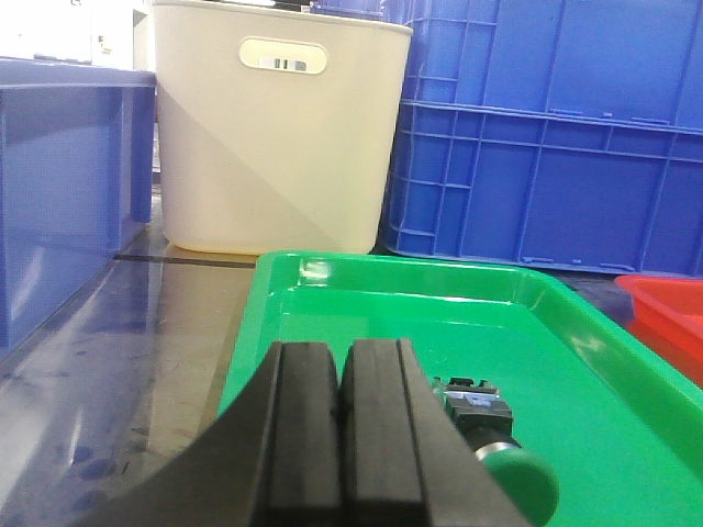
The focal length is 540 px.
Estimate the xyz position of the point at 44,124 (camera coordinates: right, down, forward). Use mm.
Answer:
(-178, -71, 334)

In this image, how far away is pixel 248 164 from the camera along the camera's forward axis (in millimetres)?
511

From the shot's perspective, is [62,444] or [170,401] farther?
[170,401]

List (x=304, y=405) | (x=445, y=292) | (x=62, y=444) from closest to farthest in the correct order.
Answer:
(x=304, y=405) → (x=62, y=444) → (x=445, y=292)

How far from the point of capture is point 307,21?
47.5 centimetres

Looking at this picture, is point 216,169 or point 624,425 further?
point 216,169

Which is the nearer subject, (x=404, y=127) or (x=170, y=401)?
(x=170, y=401)

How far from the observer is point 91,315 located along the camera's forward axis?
1.263 feet

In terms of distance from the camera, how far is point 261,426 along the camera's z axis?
81 mm

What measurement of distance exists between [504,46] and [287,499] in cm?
54.1

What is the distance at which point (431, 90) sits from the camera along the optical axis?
0.540 metres

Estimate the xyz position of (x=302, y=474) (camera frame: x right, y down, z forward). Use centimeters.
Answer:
(-0.5, 3.1, 7.3)

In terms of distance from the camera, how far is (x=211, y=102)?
49.1 centimetres

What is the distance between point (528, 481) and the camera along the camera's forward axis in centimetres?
21.1

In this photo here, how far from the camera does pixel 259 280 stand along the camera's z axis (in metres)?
0.400

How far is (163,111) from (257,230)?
0.459ft

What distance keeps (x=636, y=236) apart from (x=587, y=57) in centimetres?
19.9

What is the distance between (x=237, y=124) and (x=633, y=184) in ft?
1.351

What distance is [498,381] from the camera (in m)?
0.350

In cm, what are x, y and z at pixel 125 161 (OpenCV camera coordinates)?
(-18.9, -7.1, 49.0)

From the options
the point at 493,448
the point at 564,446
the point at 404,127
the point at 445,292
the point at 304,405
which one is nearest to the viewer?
the point at 304,405

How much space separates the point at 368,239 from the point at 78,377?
1.062 ft

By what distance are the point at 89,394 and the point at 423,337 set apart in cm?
22.7
